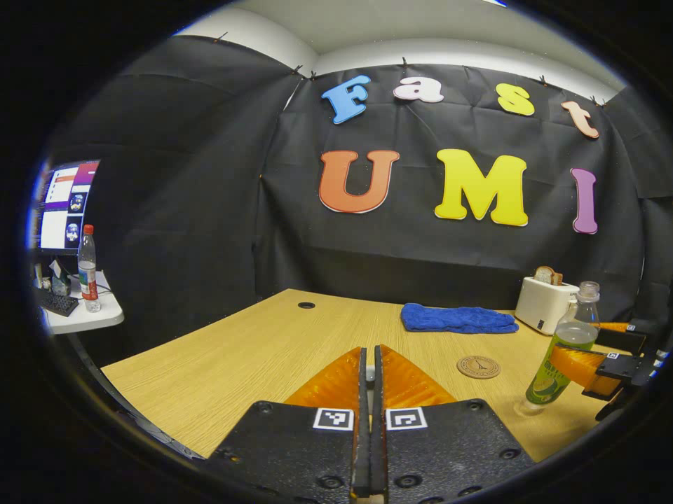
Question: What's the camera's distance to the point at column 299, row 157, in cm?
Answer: 86 cm

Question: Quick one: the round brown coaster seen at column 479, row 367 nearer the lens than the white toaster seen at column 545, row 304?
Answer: yes

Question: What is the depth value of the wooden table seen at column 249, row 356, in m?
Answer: 0.33 m

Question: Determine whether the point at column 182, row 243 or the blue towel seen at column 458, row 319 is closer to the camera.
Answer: the blue towel seen at column 458, row 319

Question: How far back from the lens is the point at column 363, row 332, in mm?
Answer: 477 mm

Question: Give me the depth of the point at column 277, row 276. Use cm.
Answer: 89 cm

